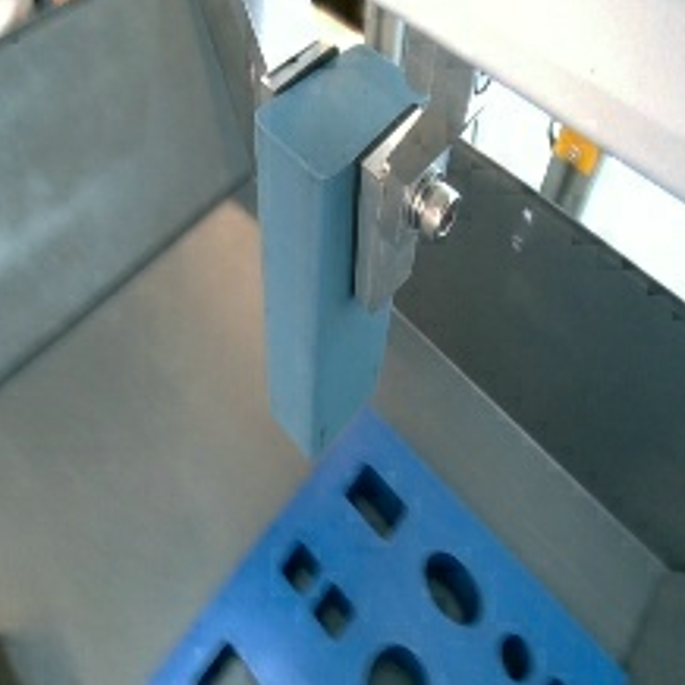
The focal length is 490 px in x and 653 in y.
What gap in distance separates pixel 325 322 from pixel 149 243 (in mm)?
453

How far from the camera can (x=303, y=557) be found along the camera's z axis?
0.378m

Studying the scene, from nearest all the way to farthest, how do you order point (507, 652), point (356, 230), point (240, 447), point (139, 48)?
point (356, 230) < point (507, 652) < point (240, 447) < point (139, 48)

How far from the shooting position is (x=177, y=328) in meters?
0.499

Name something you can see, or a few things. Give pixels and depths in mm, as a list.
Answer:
- board (460, 661): 332 mm
- block (309, 274): 131 mm

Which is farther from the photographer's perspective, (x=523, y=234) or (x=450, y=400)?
(x=450, y=400)

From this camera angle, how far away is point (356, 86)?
0.126 meters

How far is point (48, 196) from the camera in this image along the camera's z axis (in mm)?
472

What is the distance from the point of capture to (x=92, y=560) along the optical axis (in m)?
0.393

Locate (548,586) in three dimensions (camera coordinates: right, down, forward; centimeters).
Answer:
(16.7, 14.9, 40.6)

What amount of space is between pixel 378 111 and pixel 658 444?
36.3cm

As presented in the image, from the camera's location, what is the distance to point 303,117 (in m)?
0.119

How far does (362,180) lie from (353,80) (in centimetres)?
2.4

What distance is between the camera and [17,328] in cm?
46.7

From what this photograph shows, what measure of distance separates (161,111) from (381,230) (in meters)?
0.489

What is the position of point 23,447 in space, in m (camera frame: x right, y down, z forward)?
(-0.296, 0.073, 0.433)

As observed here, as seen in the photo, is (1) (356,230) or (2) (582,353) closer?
(1) (356,230)

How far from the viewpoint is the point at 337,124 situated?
119 millimetres
